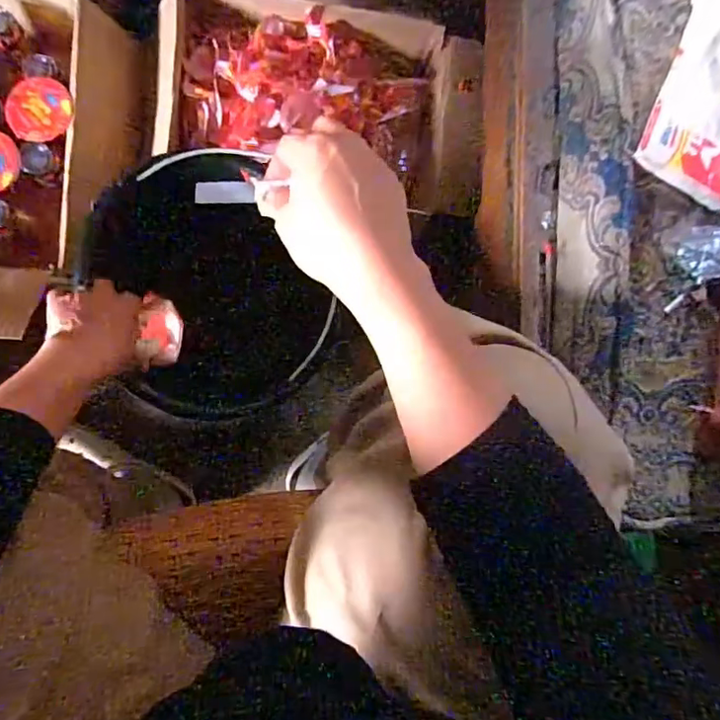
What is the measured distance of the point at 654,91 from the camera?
52.0cm

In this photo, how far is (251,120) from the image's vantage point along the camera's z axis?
0.689 m

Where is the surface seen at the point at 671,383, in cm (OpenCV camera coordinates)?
(28.1, 2.2, 52.1)

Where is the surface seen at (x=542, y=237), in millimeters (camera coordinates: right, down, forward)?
(179, -120, 562)

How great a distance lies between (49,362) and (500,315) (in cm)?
41.4

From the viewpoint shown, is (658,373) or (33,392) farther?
(658,373)

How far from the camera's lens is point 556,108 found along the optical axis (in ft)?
1.835

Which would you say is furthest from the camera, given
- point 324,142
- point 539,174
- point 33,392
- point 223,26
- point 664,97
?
point 223,26

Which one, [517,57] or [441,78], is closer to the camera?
[517,57]

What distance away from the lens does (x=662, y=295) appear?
524 mm

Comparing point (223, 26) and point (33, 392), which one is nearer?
point (33, 392)

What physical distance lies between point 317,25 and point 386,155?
0.593ft

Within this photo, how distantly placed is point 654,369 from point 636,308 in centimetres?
5.8

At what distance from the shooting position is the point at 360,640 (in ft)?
1.256

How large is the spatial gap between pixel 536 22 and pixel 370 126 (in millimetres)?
221

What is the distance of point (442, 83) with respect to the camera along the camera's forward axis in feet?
2.373

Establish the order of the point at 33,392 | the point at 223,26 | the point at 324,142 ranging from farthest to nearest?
the point at 223,26 > the point at 33,392 > the point at 324,142

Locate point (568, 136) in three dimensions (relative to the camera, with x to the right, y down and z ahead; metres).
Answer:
(0.198, -0.213, 0.549)

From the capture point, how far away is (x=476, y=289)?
622mm

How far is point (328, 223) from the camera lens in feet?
1.015

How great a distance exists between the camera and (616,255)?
51.6cm

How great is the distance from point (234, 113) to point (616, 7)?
0.422 meters

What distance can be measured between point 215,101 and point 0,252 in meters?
0.316
